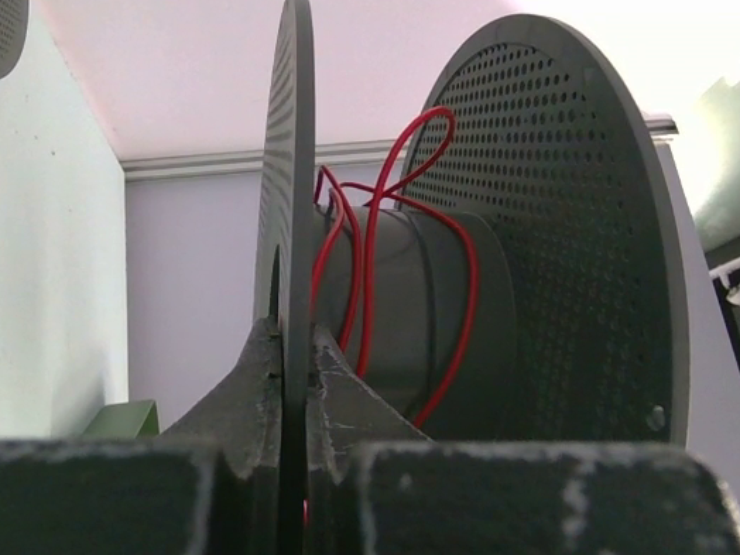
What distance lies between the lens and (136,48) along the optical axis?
0.679m

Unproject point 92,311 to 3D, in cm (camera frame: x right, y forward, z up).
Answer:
(-31.8, 66.7, -3.9)

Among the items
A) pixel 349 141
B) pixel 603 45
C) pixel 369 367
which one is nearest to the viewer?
pixel 369 367

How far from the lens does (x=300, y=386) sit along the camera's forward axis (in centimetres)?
10.2

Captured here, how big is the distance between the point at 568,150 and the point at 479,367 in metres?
0.081

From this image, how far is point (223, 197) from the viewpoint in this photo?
96.0cm

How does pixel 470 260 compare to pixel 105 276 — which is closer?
pixel 470 260

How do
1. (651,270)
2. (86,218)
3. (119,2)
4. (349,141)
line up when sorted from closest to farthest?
(651,270)
(119,2)
(86,218)
(349,141)

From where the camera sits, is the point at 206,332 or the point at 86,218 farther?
the point at 206,332

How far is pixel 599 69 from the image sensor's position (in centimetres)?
17.3

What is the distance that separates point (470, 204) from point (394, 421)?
15.8cm

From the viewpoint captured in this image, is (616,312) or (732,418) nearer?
(616,312)

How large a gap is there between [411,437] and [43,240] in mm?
542

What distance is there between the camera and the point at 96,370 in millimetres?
666

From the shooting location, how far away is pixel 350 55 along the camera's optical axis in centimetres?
76.6

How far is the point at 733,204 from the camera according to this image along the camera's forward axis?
2042 millimetres

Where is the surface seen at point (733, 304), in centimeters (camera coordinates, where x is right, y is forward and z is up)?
(138.5, 247.9, -10.1)

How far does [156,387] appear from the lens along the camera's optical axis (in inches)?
34.02

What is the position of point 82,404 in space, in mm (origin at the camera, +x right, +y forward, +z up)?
(-298, 603, -132)

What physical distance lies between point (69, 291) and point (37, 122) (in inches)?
6.76

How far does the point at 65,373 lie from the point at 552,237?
524 millimetres

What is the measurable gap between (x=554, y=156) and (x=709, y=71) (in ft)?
3.054

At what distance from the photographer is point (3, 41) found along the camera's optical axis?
1.040 feet
